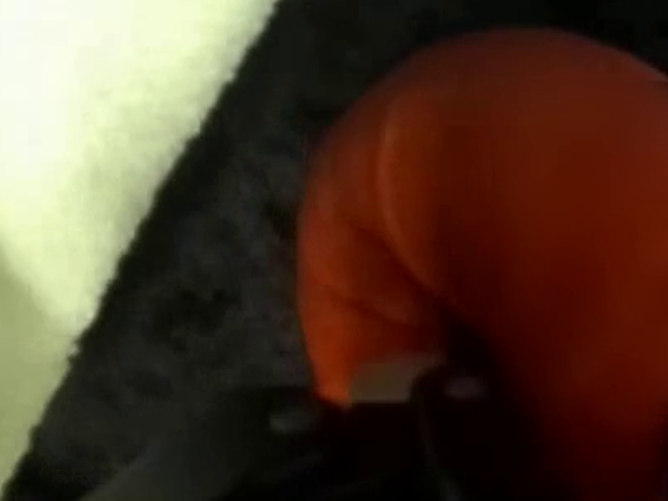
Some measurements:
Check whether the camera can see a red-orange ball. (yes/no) yes
